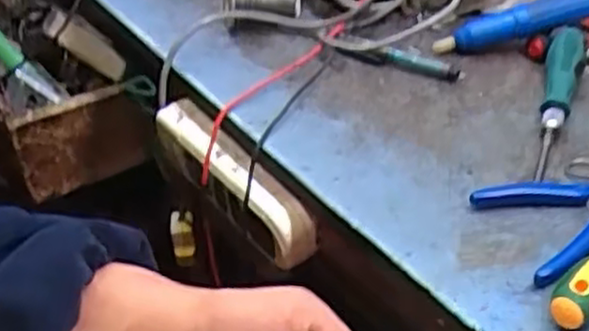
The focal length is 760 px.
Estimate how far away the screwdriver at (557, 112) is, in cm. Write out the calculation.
Opposite edges: (571, 25), (540, 181)
True size across the view ≈ 12.2 cm
Apparent size = √((571 - 540)² + (181 - 25)²) = 159 px
Depth = focal length × true size / apparent size = 760 × 12.2 / 159 = 58.3 cm
